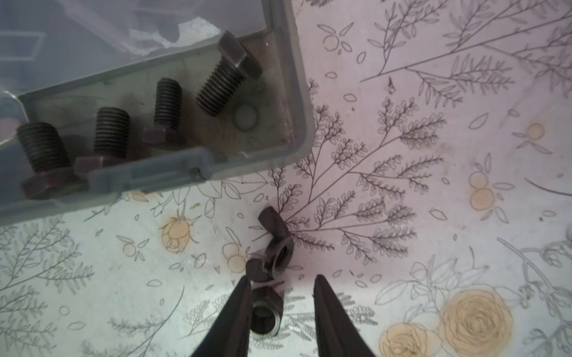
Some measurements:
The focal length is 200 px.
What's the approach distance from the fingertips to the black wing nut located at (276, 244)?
Approximately 1.2 cm
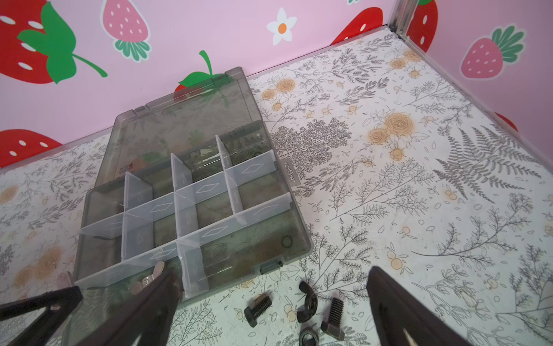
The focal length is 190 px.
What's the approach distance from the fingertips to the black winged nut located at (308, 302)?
Approximately 7.0 cm
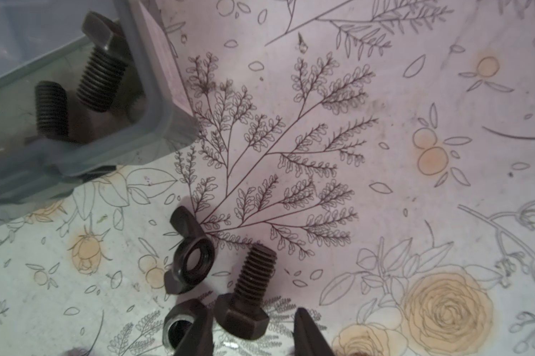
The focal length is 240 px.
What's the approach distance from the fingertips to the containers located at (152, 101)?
Approximately 0.9 cm
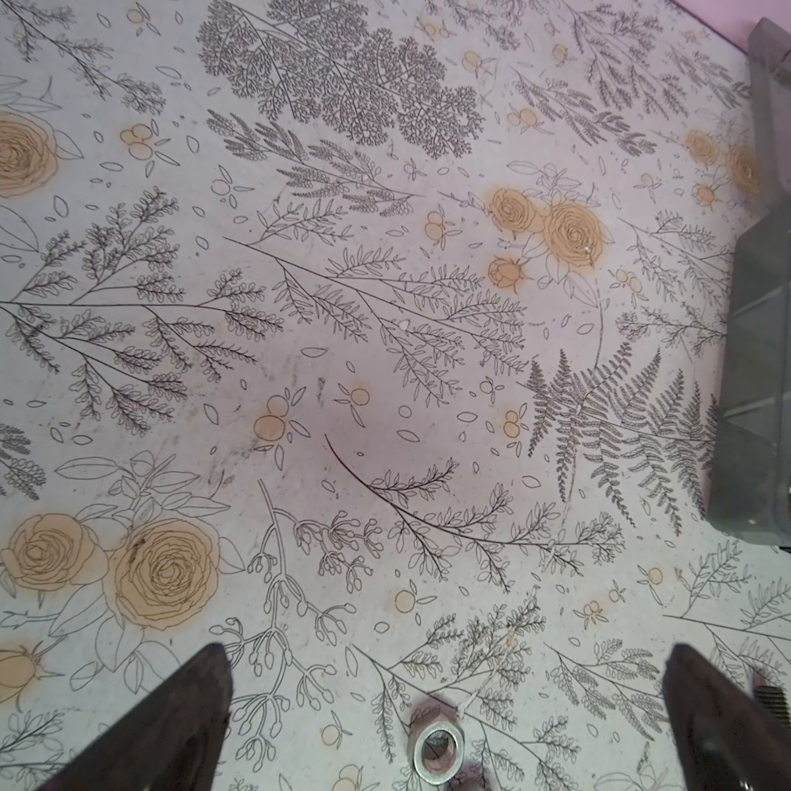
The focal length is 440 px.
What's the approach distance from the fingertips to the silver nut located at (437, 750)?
Approximately 4.8 cm
